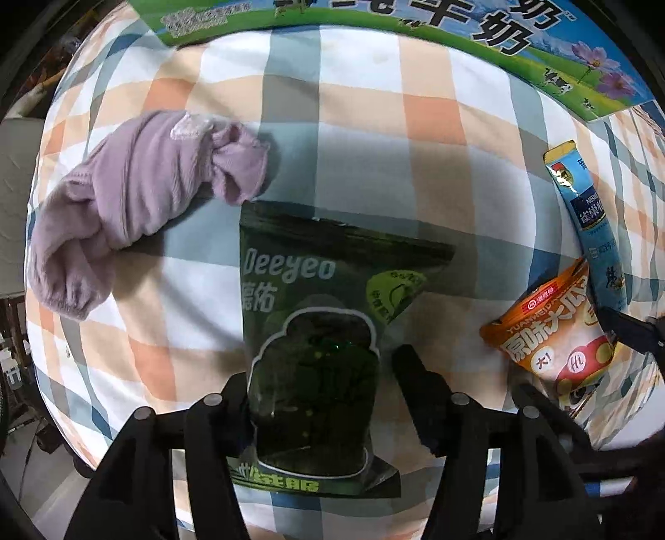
The checked cloth @ (374, 124) lies at a distance from the dark green snack bag @ (312, 332) of about 8 cm.
As far as I can tell, the purple sock @ (137, 199) is 8 cm from the camera.
Taking depth into account, the purple sock @ (137, 199) and the spot at pixel (436, 92) are 13 cm apart.
In the real scene, the spot at pixel (481, 190) and the spot at pixel (142, 195) are separated by 13 cm, point to point.
The spot at pixel (282, 430) and the spot at pixel (541, 281) are 12 cm apart.
The camera is separated from the checked cloth @ (374, 124) by 8 cm.
